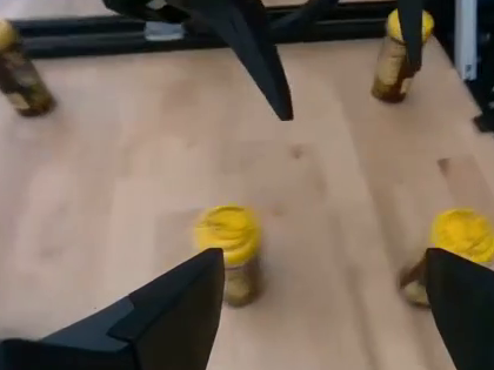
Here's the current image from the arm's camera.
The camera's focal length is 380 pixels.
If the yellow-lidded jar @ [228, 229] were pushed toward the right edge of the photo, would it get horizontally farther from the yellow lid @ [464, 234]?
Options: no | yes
no
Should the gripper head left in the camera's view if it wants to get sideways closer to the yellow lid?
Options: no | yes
no
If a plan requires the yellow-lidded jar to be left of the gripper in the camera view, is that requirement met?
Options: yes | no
yes
